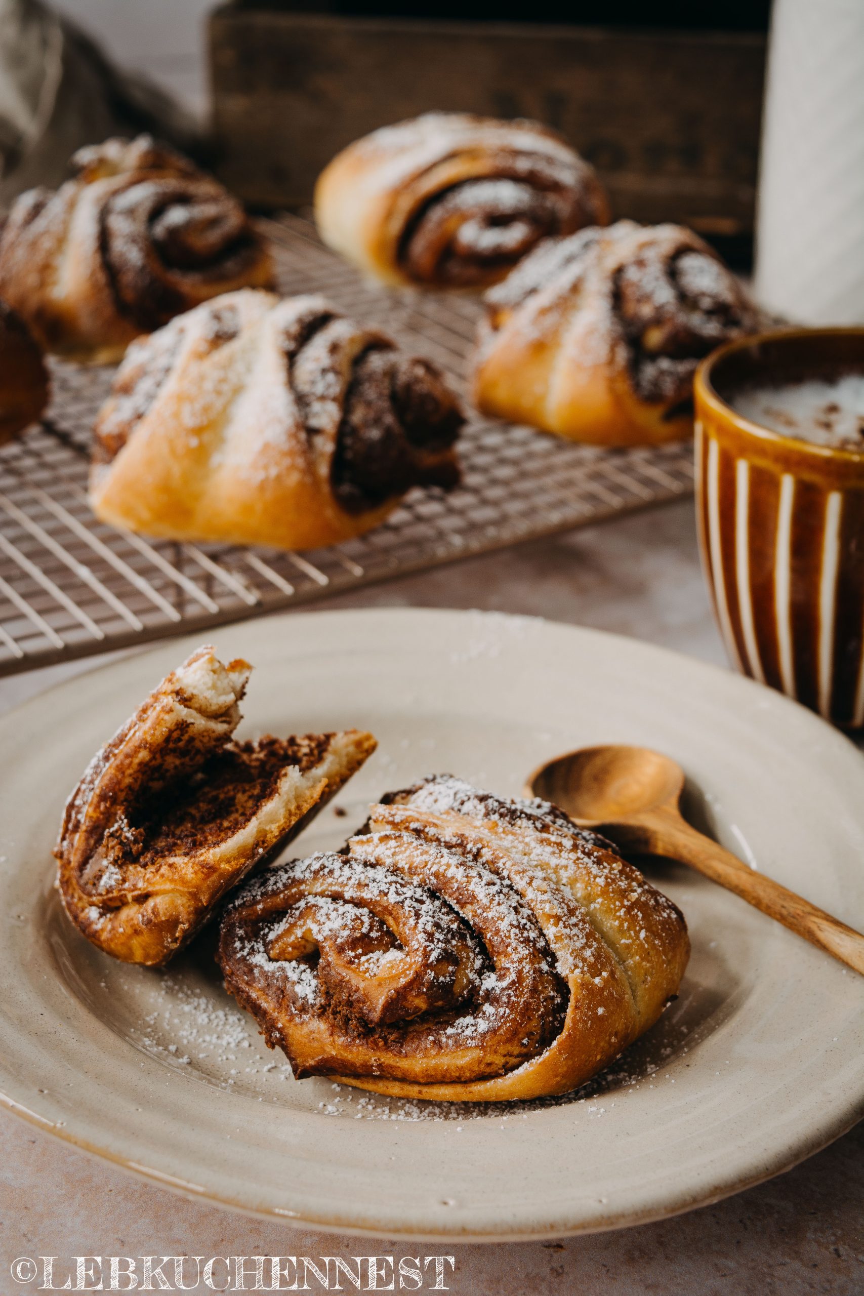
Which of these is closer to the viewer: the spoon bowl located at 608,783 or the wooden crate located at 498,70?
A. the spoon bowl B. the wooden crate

A.

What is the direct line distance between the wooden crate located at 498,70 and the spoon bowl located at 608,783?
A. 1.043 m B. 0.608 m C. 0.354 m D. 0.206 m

B.

